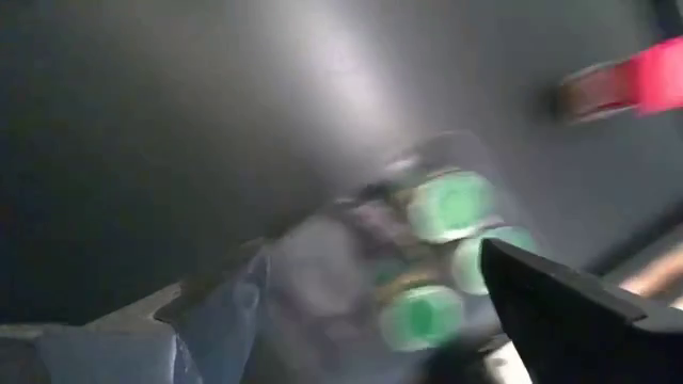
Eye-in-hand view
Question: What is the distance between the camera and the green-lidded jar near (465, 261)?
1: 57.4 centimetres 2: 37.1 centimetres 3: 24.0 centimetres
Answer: 3

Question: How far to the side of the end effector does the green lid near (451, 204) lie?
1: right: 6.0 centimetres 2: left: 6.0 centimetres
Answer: 1

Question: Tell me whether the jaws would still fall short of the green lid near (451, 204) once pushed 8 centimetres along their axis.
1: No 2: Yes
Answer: 2

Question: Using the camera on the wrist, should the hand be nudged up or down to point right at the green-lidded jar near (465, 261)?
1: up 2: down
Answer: 2

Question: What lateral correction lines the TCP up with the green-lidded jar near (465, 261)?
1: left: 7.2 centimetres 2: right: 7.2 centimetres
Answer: 2

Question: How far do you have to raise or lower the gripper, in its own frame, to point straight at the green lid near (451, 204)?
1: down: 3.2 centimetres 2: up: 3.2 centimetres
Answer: 1

